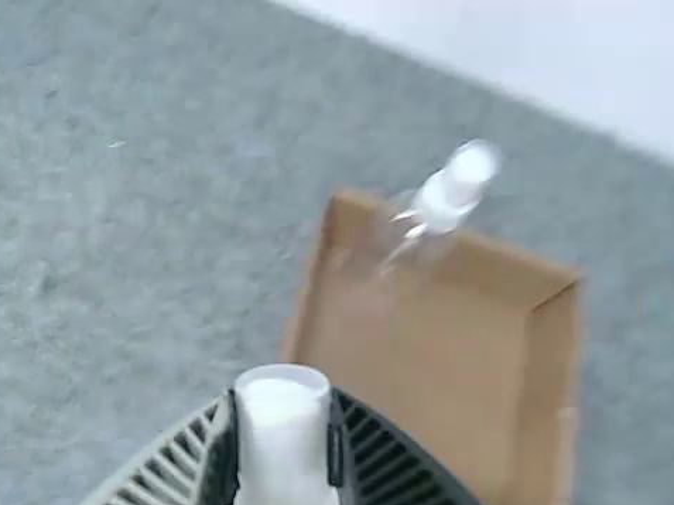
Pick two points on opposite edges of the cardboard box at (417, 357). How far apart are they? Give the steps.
True size: about 15.4 cm
Edges: (296, 314), (574, 413)
Apparent size = sqrt((574 - 296)^2 + (413 - 314)^2) = 295 px
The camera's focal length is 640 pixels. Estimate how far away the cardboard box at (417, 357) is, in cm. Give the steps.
Depth = focal length * true size / apparent size = 640 * 15.4 / 295 = 33.4 cm
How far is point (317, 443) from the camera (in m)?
0.131
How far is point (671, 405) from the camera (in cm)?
37.4
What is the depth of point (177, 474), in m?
0.107
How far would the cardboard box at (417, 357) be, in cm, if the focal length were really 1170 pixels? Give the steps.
Depth = focal length * true size / apparent size = 1170 * 15.4 / 295 = 61.1 cm
